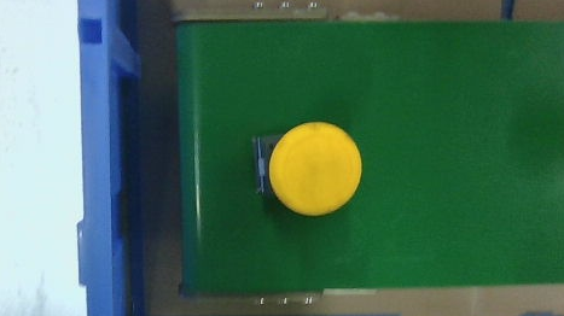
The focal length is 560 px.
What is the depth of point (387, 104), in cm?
29.6
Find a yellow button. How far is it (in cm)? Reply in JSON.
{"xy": [314, 161], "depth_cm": 26.7}
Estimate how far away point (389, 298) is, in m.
0.402
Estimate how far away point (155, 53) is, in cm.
36.0
